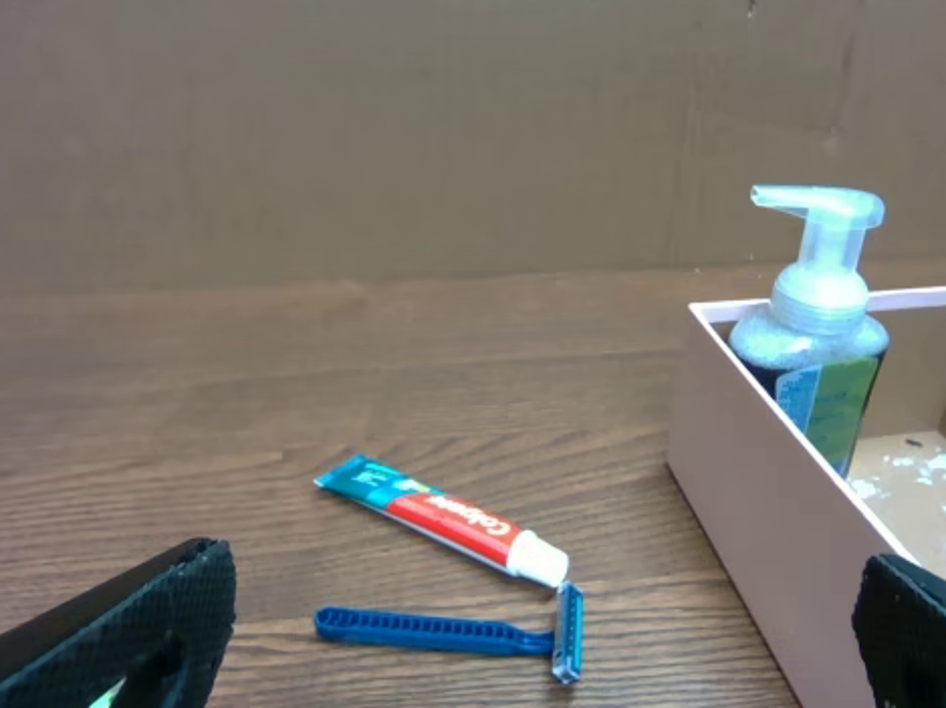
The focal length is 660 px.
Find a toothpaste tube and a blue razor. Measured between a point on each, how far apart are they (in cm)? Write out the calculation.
Toothpaste tube: pixel (368, 483), depth: about 34.7 cm
Blue razor: pixel (345, 626), depth: about 27.4 cm
Difference in the image plane: about 4.6 cm
Depth difference = 34.7 - 27.4 = 7.3 cm
Distance = sqrt(difference in the image plane^2 + depth difference^2) = sqrt(4.6^2 + 7.3^2) = 8.6 cm
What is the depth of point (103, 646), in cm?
6.9
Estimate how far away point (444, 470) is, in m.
0.38
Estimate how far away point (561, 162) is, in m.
0.58
